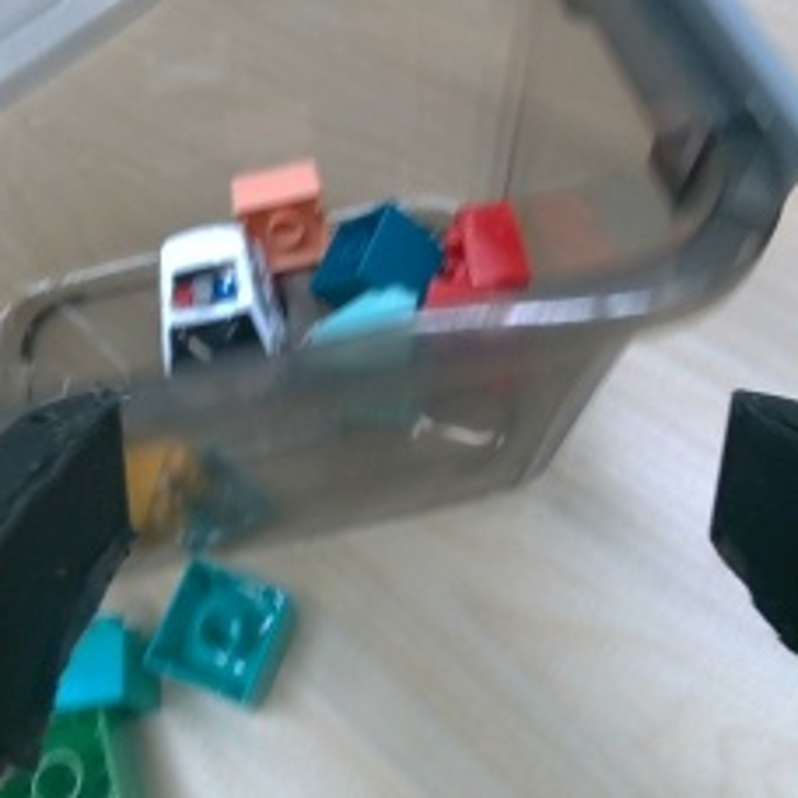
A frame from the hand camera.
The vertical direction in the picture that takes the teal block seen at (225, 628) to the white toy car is up.
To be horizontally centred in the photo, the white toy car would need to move right.
